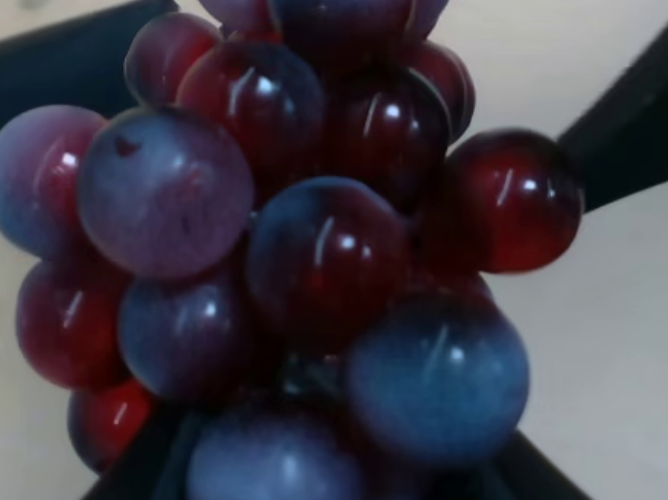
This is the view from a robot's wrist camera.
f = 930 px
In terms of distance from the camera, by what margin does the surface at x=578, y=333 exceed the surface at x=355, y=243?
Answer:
Looks like 31.4 cm.
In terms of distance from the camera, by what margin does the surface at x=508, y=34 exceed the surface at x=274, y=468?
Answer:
Looks like 32.7 cm.
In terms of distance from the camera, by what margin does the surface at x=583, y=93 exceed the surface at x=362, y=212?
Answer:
Looks like 31.7 cm.
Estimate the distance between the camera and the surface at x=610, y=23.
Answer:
It's 41.0 cm away.
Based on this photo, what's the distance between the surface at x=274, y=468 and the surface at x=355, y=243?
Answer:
Looks like 2.3 cm.
